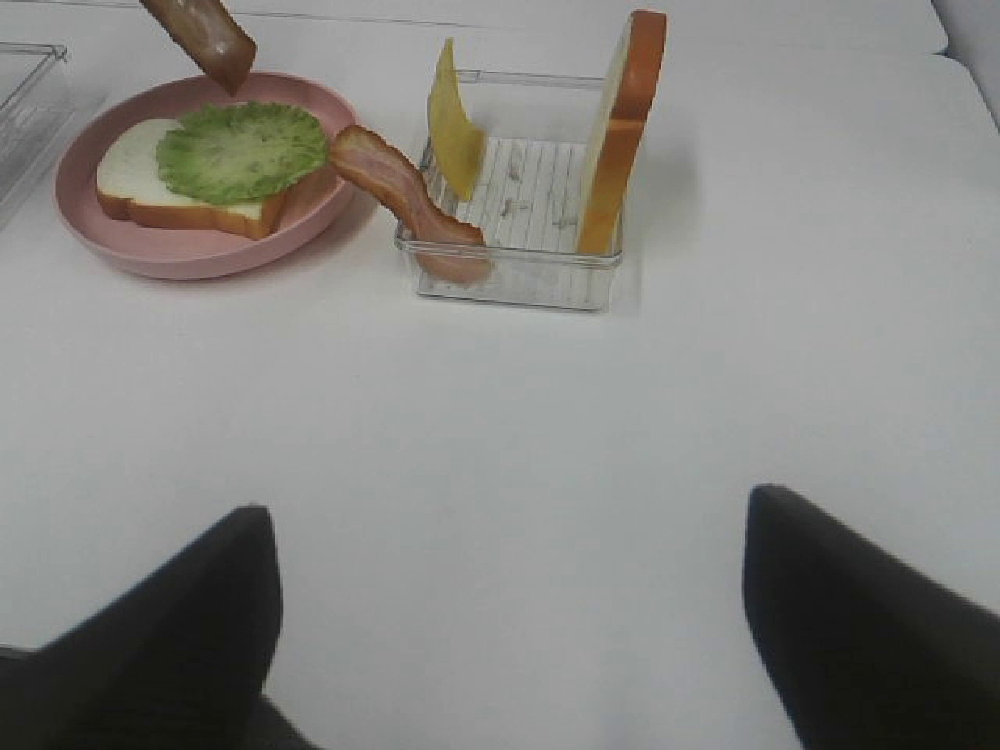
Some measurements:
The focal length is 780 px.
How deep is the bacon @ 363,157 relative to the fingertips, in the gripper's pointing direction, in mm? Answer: 356 mm
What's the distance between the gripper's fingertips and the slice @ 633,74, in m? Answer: 0.362 m
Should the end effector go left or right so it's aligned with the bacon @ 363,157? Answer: left
